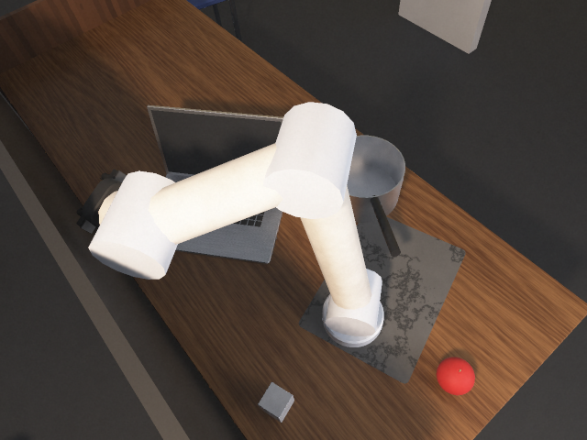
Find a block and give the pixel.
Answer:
(276, 401)

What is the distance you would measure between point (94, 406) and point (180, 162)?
3.348ft

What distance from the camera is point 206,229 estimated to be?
60.5 cm

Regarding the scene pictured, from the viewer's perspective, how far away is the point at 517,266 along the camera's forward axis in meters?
1.074

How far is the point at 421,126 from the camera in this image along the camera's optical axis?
2286 mm

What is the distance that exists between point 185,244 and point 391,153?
1.900 ft

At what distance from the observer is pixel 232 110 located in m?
1.430

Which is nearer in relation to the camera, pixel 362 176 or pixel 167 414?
pixel 167 414

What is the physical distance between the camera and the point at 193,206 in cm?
58.0

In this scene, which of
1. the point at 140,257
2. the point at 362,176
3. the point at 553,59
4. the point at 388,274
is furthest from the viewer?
the point at 553,59

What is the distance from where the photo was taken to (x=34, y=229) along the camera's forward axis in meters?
2.111

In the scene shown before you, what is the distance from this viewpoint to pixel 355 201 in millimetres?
1092

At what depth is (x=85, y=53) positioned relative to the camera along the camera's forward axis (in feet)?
5.399

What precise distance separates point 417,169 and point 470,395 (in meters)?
1.371

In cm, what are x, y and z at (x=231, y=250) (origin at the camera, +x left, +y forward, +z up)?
(15.5, 114.0, -7.7)

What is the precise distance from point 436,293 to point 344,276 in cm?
37.5

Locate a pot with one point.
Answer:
(376, 178)

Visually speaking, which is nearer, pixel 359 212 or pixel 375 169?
pixel 359 212

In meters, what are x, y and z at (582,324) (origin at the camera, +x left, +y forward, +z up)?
(-1.079, 1.692, -0.388)
